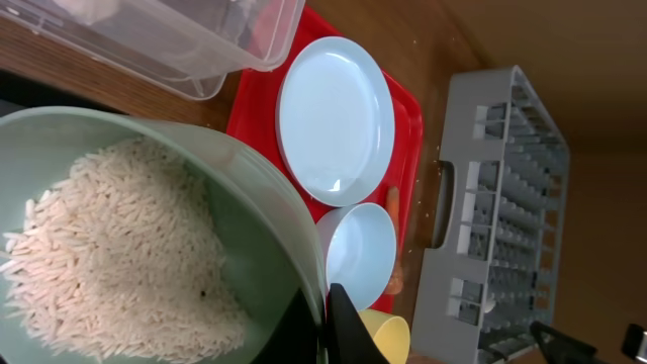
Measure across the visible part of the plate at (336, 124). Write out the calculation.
True size ≈ 18.4 cm
Opposite edges: (335, 37), (335, 205)
Size in pixels = 205 − 37 = 168 px
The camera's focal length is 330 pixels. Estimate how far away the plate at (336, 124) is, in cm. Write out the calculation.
Depth = focal length × true size / size in pixels = 330 × 18.4 / 168 = 36.1 cm
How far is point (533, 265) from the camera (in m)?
0.71
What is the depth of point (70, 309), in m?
0.12
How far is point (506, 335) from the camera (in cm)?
68.4
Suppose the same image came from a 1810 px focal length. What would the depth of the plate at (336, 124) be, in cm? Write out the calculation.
Depth = focal length × true size / size in pixels = 1810 × 18.4 / 168 = 198.2 cm
